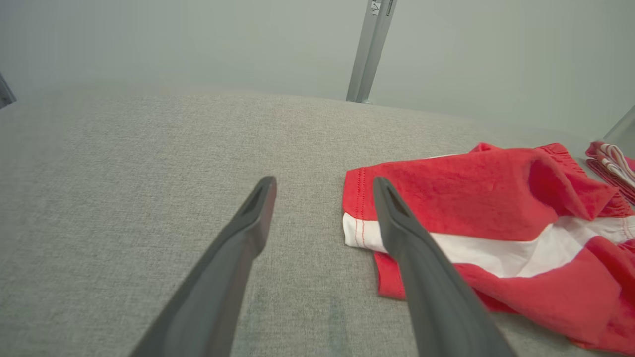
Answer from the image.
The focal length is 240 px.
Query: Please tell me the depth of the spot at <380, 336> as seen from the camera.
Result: About 13.8 cm
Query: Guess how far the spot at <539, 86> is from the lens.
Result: About 69.2 cm
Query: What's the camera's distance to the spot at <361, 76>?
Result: About 65.1 cm
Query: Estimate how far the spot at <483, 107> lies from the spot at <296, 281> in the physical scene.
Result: About 82.6 cm
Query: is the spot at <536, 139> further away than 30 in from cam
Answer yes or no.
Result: No
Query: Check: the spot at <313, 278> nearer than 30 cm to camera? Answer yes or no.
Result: Yes
